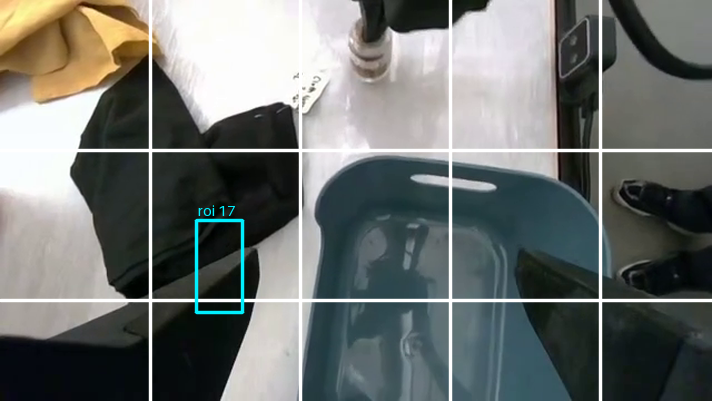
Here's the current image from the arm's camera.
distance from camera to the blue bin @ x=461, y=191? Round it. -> approximately 29 centimetres
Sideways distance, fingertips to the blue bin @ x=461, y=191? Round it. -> 7 centimetres right
